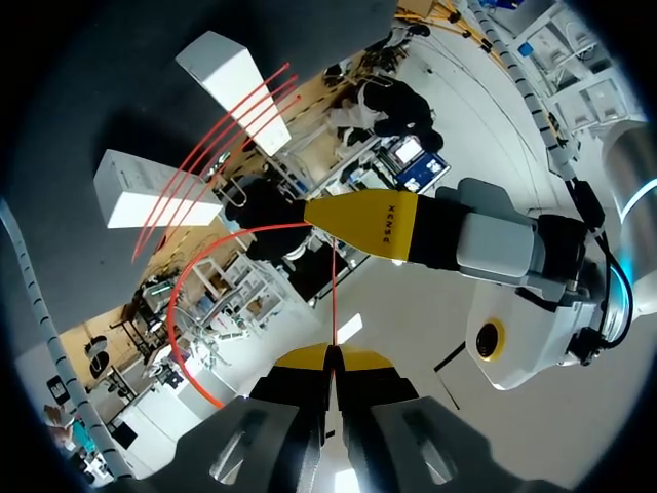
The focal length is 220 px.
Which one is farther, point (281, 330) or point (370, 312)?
point (281, 330)

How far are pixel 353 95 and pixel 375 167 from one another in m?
1.344

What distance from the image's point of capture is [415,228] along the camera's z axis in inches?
3.06

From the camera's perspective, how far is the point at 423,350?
6.522ft

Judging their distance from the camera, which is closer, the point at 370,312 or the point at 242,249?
the point at 370,312

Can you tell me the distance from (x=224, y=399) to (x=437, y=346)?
18.849 ft

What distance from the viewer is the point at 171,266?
2.193 meters

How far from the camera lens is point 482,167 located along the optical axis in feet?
8.100

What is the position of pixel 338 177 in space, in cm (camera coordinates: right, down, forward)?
(3.6, -69.3, 194.4)

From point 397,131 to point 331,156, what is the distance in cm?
273.1

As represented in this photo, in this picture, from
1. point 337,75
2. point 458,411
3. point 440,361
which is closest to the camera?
point 458,411

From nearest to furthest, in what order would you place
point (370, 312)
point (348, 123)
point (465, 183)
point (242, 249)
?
point (465, 183)
point (348, 123)
point (370, 312)
point (242, 249)

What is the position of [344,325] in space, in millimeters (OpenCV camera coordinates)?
(199, 1465, 4141)

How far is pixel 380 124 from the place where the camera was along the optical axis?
1.450m

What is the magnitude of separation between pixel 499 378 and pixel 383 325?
127.76 inches

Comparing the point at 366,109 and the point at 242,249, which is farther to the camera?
the point at 242,249

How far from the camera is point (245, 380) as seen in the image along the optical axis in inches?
192.06

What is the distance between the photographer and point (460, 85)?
5.213 feet

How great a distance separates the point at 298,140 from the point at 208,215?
7.505 feet

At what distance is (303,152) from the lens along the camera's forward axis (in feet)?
9.368

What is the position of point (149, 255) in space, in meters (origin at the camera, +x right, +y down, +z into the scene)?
(-0.535, 0.011, 0.457)

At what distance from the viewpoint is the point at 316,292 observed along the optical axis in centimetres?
223.7

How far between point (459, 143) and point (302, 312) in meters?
4.725
